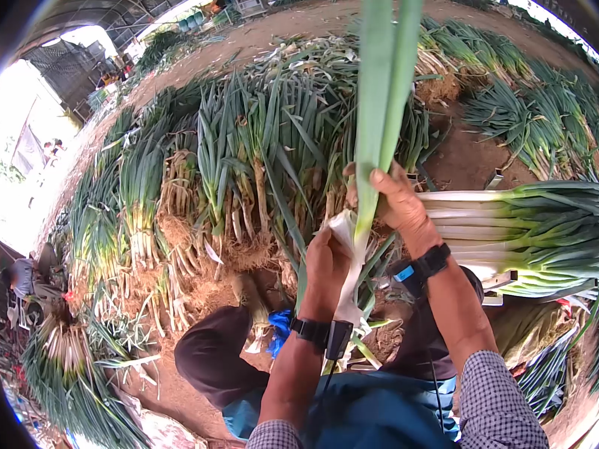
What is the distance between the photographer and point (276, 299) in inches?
34.36

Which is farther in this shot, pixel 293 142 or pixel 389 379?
pixel 293 142

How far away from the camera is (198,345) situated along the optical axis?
0.42 m

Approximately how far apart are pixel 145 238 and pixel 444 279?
118.0 centimetres

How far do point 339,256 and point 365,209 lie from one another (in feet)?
0.36

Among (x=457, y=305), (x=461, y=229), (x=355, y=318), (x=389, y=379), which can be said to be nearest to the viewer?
(x=457, y=305)

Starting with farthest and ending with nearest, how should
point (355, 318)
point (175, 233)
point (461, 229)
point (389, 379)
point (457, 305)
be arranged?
point (175, 233) > point (355, 318) > point (461, 229) > point (389, 379) > point (457, 305)

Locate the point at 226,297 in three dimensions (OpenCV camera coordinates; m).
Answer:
(-0.320, 0.311, 0.921)

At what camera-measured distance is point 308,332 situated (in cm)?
35.6

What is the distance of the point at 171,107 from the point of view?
53.34 inches

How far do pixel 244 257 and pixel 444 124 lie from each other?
1.23m

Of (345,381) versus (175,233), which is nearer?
(345,381)

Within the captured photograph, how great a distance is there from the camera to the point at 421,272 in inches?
12.75

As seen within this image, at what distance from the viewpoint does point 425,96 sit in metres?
1.11

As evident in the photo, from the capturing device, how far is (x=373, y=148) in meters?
0.28

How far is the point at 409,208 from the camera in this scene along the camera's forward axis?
1.038 feet

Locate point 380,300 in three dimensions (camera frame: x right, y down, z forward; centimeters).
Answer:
(29.4, 27.9, 77.7)

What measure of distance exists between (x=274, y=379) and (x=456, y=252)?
1.622ft

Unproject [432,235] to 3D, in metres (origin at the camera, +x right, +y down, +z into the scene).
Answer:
(0.205, 0.016, 0.314)

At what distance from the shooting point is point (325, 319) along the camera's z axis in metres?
0.37

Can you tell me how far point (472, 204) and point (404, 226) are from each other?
38.4 centimetres

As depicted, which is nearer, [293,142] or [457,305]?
[457,305]

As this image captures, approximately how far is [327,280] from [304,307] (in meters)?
0.06
